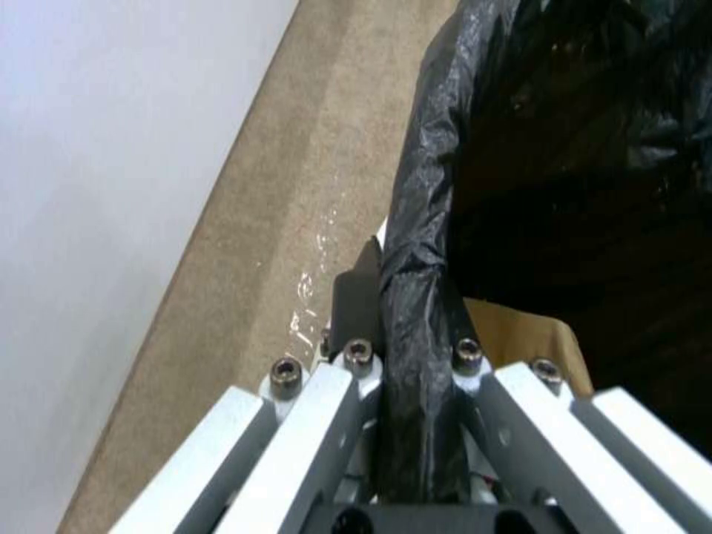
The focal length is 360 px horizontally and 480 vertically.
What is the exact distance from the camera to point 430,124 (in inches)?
4.96

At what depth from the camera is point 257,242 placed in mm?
604

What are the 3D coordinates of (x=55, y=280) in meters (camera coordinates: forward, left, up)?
(0.352, 0.294, -0.010)

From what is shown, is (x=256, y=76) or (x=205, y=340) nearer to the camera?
(x=205, y=340)

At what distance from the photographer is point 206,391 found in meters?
0.50

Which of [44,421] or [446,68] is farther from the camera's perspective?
[44,421]

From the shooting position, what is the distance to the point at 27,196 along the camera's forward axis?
31.1 cm

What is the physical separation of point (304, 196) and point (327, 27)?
407 millimetres

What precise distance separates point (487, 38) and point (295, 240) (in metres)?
0.49

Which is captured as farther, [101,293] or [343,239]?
[343,239]

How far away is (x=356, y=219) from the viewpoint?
63.4cm

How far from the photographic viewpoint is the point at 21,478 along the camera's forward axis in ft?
1.15

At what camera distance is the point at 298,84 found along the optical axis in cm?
77.9

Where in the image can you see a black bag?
(423, 245)

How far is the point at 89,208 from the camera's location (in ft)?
1.23

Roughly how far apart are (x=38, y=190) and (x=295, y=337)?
0.32m

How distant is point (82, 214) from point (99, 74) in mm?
107

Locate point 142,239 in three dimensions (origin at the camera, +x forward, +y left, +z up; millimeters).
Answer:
(467, 277, 26)
